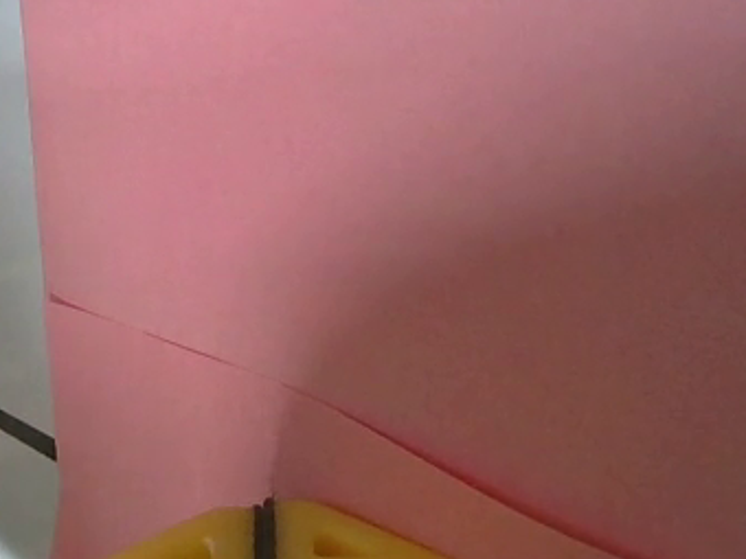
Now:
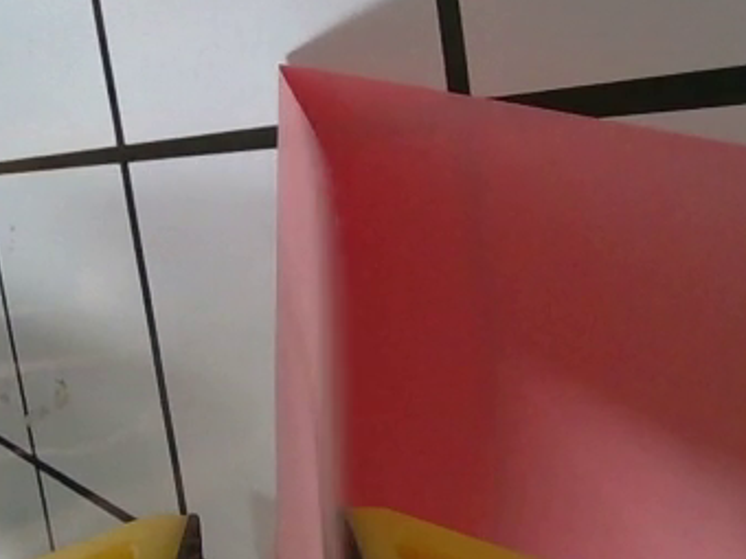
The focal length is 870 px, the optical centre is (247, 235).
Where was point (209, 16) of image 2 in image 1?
out of view
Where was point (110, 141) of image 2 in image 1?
out of view
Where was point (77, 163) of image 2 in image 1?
out of view
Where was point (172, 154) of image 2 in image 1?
out of view
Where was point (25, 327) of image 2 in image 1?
out of view
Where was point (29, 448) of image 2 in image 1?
out of view
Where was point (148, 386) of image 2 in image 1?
out of view
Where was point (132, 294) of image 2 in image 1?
out of view
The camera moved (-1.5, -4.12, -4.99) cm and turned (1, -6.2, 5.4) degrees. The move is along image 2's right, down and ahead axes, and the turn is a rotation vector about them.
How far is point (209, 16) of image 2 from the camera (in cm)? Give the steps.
In image 1: out of view, so can't triangulate
Depth: about 16.1 cm
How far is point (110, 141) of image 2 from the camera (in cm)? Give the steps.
In image 1: out of view, so can't triangulate
Depth: about 20.3 cm
